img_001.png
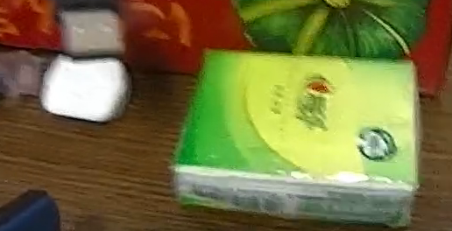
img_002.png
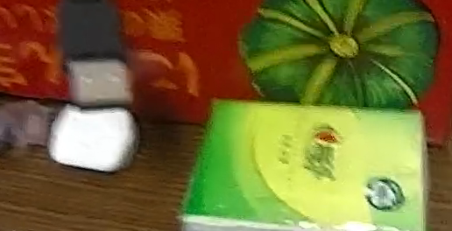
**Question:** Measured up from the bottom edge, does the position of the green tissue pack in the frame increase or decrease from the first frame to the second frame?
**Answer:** Decrease.

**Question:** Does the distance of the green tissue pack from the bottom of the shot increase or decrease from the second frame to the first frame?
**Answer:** Increase.

